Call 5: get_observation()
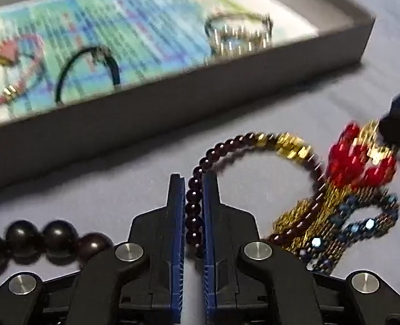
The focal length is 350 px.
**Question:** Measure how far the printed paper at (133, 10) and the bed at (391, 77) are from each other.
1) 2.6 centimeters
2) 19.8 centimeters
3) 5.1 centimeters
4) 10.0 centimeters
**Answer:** 2

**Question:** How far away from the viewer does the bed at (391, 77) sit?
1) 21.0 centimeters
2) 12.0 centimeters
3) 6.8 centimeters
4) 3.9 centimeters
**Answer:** 1

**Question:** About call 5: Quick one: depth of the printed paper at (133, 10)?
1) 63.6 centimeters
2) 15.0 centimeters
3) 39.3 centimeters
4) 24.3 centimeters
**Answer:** 4

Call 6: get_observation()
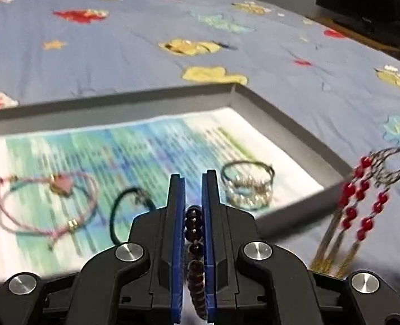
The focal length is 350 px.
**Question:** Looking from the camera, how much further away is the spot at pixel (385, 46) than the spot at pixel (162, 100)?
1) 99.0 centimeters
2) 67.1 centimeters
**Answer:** 1

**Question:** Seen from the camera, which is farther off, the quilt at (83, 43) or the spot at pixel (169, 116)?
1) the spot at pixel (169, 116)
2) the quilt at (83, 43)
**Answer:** 2

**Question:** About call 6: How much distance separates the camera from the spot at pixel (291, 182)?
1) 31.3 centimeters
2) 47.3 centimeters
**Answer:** 1

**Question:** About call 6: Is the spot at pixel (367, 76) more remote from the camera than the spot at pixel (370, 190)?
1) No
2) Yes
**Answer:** 2

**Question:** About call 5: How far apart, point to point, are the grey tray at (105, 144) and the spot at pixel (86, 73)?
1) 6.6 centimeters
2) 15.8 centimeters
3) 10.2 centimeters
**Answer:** 1

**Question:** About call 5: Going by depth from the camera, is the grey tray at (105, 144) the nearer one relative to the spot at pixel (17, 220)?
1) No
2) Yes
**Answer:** 1

